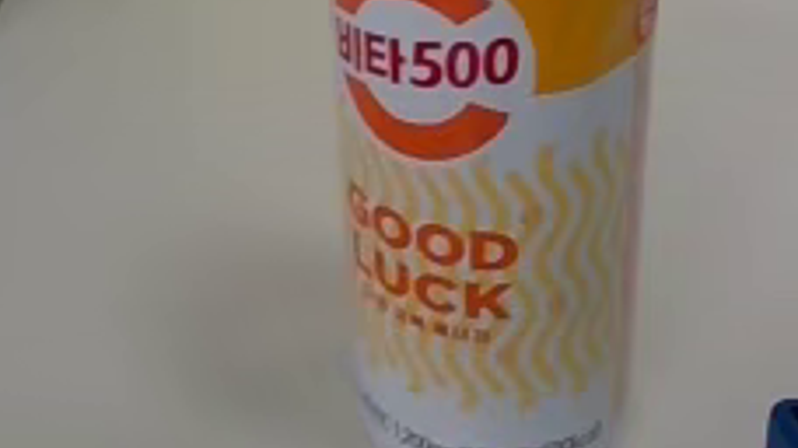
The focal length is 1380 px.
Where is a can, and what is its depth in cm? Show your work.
Pixel: (491, 89)
Edge pixels: (341, 96), (645, 96)
Size in the image = 645 - 341 = 304 px
Real size: about 4.8 cm
Depth = focal length * real size / size in the image = 1380 * 4.8 / 304 = 21.8 cm
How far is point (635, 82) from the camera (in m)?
0.21
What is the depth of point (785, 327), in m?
0.28
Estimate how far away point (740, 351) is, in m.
0.28
